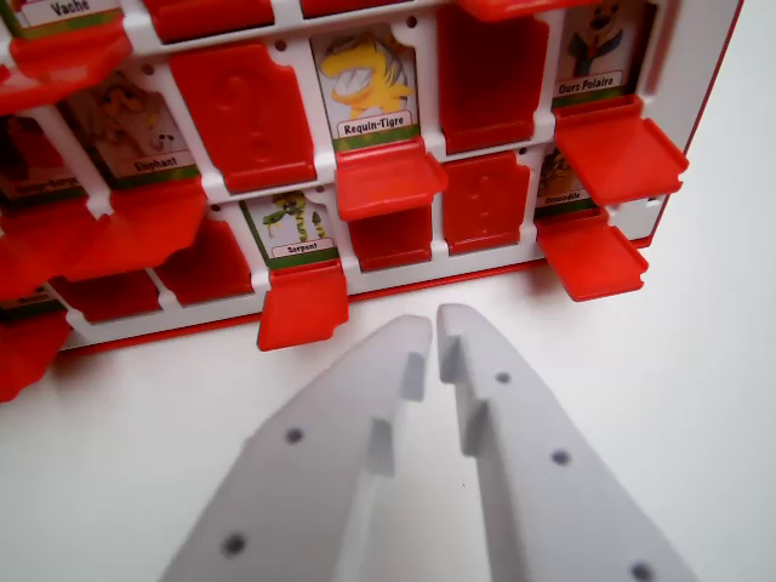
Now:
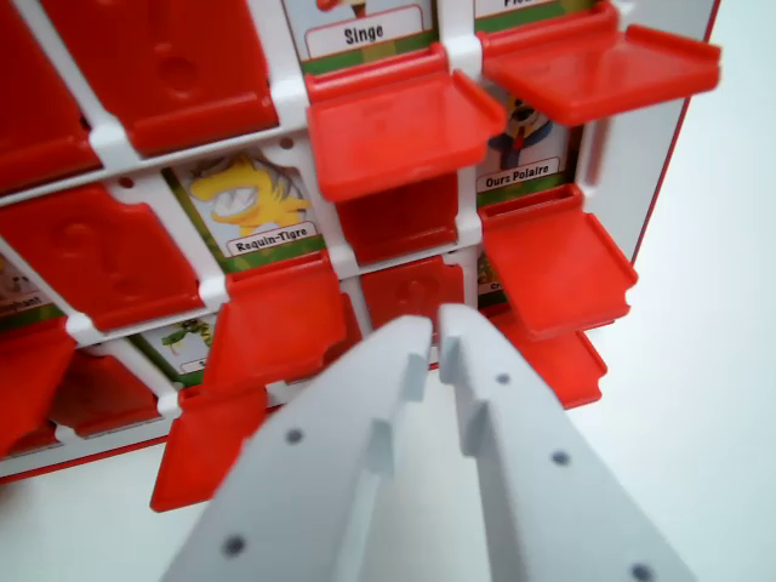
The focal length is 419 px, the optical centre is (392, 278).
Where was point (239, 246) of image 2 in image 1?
[346, 129]
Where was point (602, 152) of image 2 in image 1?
[662, 61]
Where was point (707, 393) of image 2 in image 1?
[731, 318]
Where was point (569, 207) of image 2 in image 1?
[629, 114]
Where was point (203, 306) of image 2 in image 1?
[314, 176]
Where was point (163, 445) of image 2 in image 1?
[238, 334]
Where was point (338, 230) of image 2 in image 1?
[435, 115]
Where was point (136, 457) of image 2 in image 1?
[215, 340]
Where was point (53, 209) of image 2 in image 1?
[224, 60]
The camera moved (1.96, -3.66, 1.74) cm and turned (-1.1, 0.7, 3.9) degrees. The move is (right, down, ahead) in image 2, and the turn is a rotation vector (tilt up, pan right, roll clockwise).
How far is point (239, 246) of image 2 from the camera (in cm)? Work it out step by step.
Match in image 1: (346, 129)
Lens distortion: small
Corrected for the turn = (346, 129) rotated by (1.1, -0.7, -3.9) degrees = (330, 123)
Parallax in y = 123 - 246 = -123 px
Pixels from centre = 123 - 278 = -155 px
Depth = (focal length * move down - pixels from centre * move ahead) / parallax = (419 * (-3.66) - (-155) * 1.74) / (-123) = (-1533.54 - (-269.7)) / (-123) = -1263.84 / (-123) = 10.3 cm
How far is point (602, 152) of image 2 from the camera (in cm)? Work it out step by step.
Match in image 1: (662, 61)
Lens distortion: small
Corrected for the turn = (662, 61) rotated by (1.1, -0.7, -3.9) degrees = (642, 35)
Parallax in y = 35 - 152 = -117 px
Pixels from centre = 35 - 278 = -243 px
Depth = (focal length * move down - pixels from centre * move ahead) / parallax = (419 * (-3.66) - (-243) * 1.74) / (-117) = (-1533.54 - (-422.82)) / (-117) = -1110.72 / (-117) = 9.5 cm
